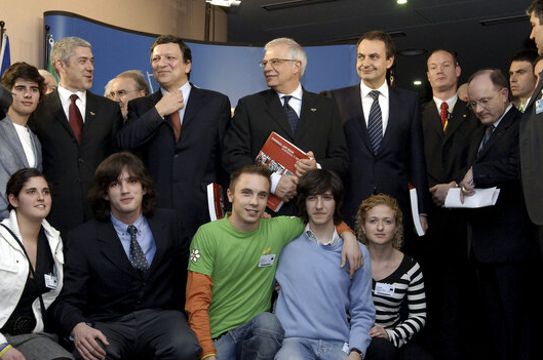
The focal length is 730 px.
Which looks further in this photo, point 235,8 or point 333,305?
point 235,8

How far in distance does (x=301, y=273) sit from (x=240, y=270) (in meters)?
0.27

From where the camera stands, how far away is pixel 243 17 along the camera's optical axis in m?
8.50

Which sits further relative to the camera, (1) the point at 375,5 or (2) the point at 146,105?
(1) the point at 375,5

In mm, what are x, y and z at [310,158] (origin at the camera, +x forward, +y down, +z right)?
(3449, -101, 183)

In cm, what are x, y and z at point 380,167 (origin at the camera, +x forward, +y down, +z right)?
(372, -6, 55)

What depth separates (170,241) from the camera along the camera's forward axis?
329 centimetres

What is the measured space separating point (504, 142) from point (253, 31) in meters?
5.74

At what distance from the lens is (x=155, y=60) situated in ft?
12.3

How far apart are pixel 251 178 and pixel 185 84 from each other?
0.85 meters

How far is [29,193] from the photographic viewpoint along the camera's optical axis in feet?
10.4

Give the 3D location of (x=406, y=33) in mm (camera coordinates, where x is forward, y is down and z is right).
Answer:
(9311, -1844, 1703)

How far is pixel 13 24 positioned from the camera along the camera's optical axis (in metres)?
5.45

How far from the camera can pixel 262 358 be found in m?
3.06

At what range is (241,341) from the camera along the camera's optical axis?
3.19m

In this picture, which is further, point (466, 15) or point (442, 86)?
point (466, 15)

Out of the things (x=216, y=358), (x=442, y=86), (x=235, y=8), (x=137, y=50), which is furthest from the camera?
(x=235, y=8)

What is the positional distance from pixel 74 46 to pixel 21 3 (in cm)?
193

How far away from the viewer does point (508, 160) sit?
3.60 m

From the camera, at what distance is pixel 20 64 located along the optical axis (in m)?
3.67

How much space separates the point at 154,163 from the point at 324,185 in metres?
0.92

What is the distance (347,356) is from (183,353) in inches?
27.8

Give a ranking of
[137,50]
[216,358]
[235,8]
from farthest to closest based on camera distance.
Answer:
[235,8]
[137,50]
[216,358]
